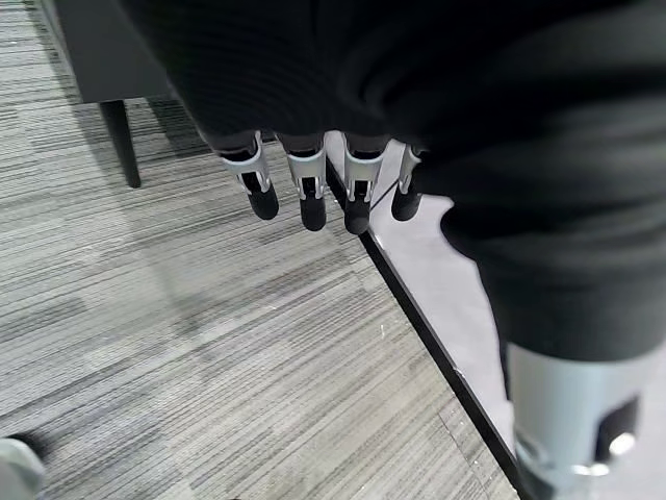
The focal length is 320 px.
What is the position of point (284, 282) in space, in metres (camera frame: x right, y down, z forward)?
(-0.128, 0.032, 0.746)

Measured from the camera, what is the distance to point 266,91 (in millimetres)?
75

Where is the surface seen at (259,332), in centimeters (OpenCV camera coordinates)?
(-16.9, 13.4, 68.2)

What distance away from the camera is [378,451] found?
27.76 inches

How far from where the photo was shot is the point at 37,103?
25.49 inches

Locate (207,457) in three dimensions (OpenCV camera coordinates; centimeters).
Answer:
(-23.1, 32.9, 57.0)

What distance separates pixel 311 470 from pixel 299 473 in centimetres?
2.5

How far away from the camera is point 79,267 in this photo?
1.926 feet

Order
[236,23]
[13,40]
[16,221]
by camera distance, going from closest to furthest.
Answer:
[236,23]
[16,221]
[13,40]

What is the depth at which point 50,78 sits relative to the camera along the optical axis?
0.674 meters

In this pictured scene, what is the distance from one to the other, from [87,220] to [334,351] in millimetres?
556

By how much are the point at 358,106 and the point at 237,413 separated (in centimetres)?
65.4

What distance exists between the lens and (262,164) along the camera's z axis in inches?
5.39

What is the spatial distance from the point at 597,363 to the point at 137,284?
0.702m

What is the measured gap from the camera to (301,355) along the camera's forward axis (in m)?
0.703

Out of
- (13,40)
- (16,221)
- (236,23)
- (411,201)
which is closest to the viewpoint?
(236,23)

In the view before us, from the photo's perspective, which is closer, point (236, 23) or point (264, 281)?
point (236, 23)

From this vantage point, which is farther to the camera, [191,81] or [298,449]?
[298,449]

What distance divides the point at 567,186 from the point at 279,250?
0.740 meters

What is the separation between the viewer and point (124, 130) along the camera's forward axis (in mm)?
576

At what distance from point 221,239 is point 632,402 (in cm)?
73.2

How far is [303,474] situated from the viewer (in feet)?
2.056

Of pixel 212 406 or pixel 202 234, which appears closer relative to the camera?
pixel 212 406
